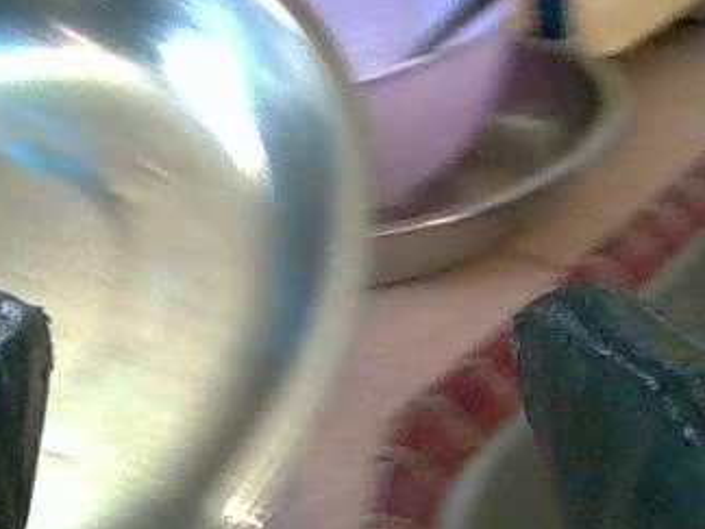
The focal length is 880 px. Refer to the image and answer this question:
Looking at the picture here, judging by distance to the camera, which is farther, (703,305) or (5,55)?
(703,305)

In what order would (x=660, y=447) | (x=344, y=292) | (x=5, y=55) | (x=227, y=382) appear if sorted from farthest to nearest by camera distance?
(x=5, y=55)
(x=227, y=382)
(x=344, y=292)
(x=660, y=447)

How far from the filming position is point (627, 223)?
0.987 ft

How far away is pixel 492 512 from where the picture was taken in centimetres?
22.7

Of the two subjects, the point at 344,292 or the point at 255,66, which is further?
the point at 255,66

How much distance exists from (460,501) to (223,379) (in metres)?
0.085

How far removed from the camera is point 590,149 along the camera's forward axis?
273 mm

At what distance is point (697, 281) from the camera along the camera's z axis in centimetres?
30.5

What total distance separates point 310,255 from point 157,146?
49 millimetres

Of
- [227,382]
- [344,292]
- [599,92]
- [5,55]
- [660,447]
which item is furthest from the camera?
[599,92]

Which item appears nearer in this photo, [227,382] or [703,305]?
[227,382]

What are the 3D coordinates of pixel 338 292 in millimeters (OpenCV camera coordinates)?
(-3, 4, 135)

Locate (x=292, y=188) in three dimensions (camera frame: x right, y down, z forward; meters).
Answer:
(-0.011, -0.014, 0.160)

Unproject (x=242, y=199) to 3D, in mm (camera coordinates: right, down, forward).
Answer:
(-22, -13, 169)

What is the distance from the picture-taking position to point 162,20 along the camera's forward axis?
6.86 inches

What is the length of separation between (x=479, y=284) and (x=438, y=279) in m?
0.013

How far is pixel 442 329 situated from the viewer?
26.0 centimetres

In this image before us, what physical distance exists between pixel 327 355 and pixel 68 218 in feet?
0.244

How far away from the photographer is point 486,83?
0.287 metres

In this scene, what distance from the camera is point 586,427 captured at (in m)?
0.088

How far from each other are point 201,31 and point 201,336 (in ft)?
0.197

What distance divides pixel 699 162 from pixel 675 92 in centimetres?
5.6

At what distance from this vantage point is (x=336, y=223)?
0.144 m
